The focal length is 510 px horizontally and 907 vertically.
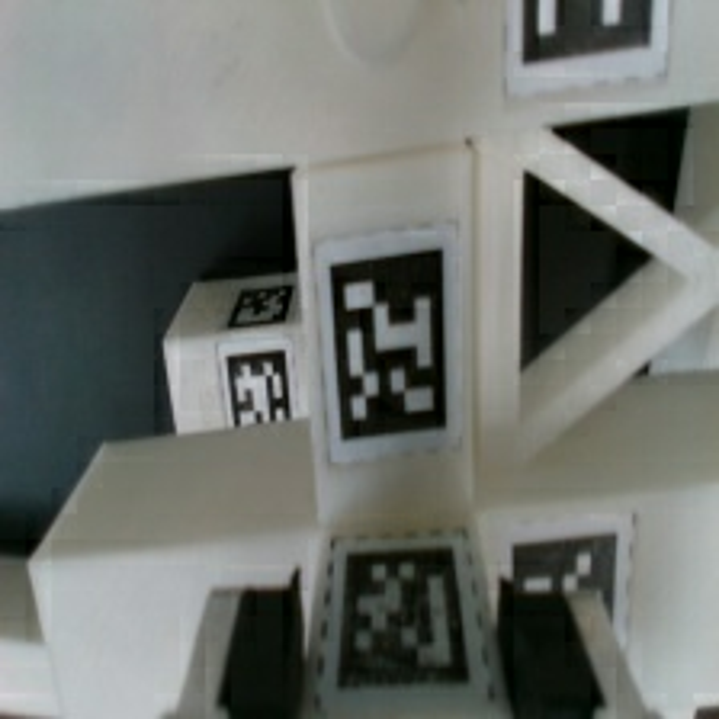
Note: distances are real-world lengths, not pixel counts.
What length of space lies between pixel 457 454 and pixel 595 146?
11.8cm

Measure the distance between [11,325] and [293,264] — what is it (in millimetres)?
115

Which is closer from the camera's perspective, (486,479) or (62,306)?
(486,479)

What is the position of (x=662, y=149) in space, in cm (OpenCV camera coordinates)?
(10.5, -4.1, 18.0)

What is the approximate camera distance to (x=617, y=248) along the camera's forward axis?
0.613 feet

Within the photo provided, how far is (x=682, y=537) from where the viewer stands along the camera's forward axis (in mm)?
97

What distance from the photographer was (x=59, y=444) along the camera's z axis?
21.2cm

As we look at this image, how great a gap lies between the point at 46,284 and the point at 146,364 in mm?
41

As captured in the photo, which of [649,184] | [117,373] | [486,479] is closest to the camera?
[486,479]

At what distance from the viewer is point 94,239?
194 millimetres

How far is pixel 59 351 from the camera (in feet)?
0.670

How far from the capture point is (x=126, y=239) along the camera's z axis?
0.635ft

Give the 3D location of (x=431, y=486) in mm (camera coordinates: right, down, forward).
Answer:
(13, 14, 96)

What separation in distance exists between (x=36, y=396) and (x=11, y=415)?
0.043 ft

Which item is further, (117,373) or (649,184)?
(117,373)

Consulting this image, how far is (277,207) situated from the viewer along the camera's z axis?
18.9 cm

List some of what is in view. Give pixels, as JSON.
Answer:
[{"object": "large tag", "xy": [386, 338]}]

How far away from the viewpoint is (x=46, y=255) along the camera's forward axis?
196 mm
